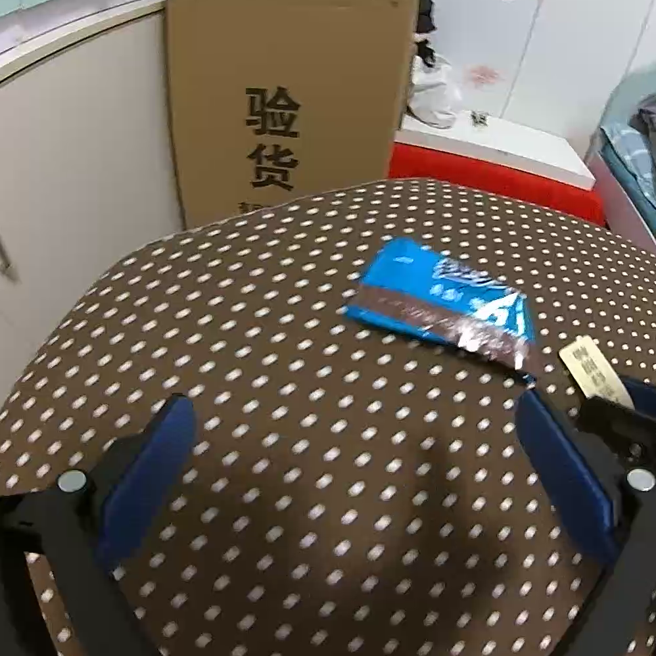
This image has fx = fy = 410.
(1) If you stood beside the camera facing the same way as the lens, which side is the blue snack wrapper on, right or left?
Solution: right
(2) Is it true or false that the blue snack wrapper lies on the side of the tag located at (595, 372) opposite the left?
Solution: false
